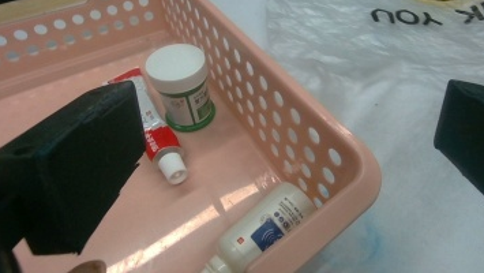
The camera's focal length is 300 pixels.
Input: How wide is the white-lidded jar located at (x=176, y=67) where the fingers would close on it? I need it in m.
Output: Probably around 0.031 meters.
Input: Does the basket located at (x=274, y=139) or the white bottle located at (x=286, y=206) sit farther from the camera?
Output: The basket sits farther back.
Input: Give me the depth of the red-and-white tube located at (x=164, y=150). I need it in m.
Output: Looks like 0.195 meters.
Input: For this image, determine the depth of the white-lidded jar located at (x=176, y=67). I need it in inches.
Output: Somewhere near 7.8 inches.
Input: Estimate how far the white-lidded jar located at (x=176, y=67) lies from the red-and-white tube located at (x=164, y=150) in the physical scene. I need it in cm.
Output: approx 5.6 centimeters
